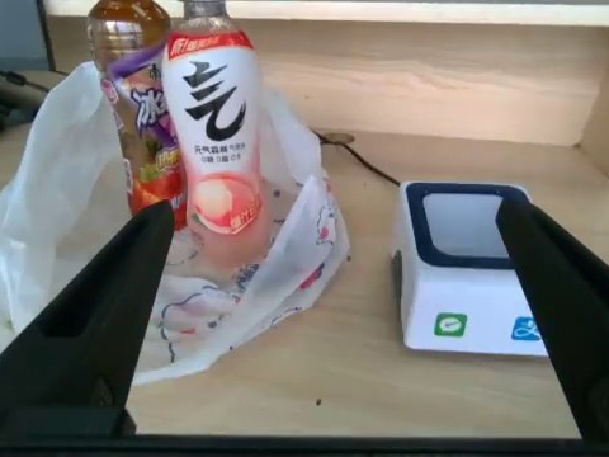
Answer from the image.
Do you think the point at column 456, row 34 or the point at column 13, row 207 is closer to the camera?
point at column 13, row 207
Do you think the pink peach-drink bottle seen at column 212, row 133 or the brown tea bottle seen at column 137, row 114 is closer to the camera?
pink peach-drink bottle
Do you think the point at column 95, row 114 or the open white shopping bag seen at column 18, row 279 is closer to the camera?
open white shopping bag seen at column 18, row 279
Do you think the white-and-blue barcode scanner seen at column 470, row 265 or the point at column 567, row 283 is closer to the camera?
point at column 567, row 283
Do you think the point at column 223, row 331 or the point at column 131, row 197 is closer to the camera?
point at column 223, row 331
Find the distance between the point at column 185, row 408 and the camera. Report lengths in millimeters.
247
